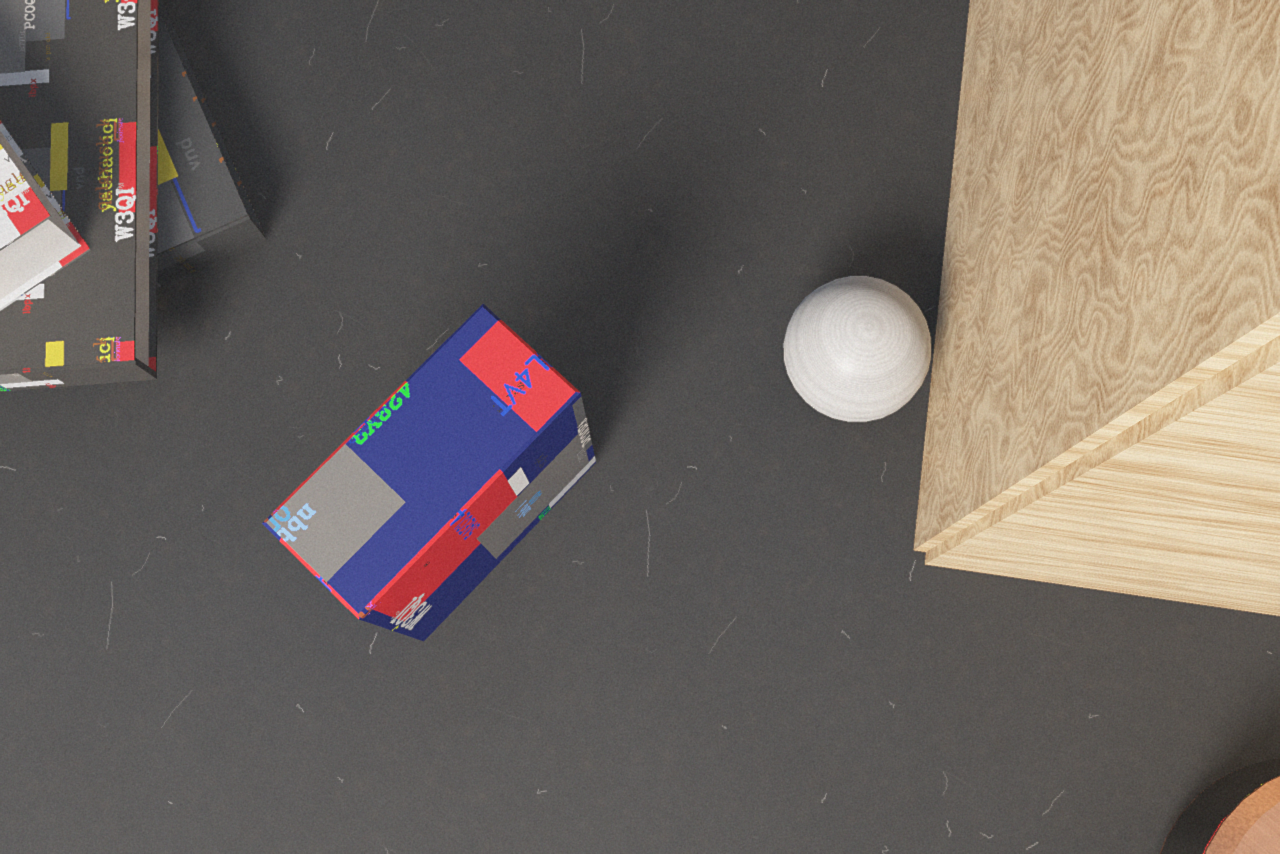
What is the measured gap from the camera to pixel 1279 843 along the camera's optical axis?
314 millimetres

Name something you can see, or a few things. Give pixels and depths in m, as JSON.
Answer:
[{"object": "box", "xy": [440, 480], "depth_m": 0.287}]

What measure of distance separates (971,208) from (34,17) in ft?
0.870

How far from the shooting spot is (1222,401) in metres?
0.177

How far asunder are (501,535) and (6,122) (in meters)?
0.179

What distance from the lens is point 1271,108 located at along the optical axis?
6.40 inches

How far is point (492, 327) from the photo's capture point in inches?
11.58

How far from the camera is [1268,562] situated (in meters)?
0.286

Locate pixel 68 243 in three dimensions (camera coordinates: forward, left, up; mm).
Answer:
(345, 151, 49)

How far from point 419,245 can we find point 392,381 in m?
0.042

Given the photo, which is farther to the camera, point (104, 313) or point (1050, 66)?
point (104, 313)

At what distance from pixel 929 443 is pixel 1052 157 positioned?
0.366ft

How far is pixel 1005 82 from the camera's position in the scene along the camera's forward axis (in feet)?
1.082

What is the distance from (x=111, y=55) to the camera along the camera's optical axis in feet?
1.192

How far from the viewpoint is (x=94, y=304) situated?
34.7 centimetres

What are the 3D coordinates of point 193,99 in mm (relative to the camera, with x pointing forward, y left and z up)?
(378, 129, 95)

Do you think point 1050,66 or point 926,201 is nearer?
point 1050,66

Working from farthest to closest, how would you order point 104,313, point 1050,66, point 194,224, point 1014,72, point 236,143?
point 236,143, point 194,224, point 104,313, point 1014,72, point 1050,66
